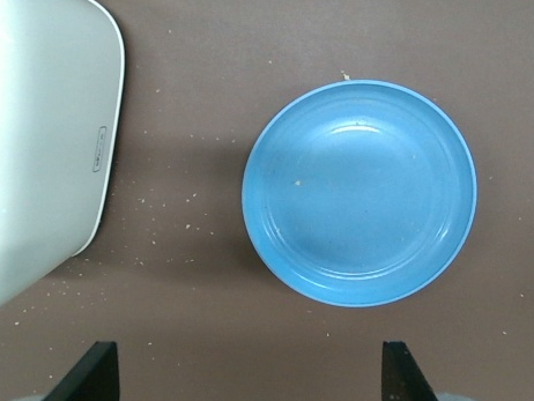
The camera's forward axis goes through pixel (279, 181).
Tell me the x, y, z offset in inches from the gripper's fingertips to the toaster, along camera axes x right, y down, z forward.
[-5.1, -5.1, 2.7]
